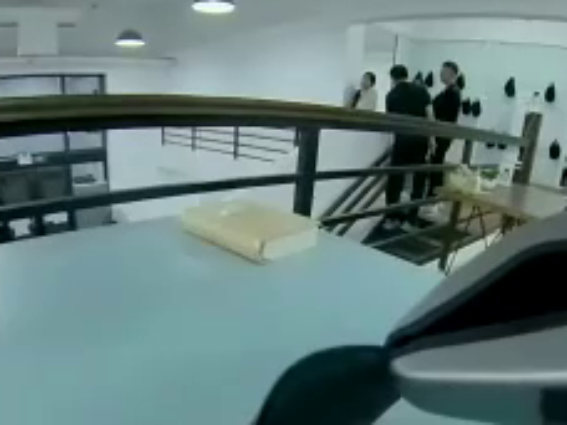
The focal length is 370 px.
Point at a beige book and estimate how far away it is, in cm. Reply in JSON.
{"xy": [259, 232], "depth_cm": 60.9}
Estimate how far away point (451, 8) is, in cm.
294.2
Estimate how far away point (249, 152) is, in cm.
555.5
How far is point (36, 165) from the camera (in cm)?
636.4
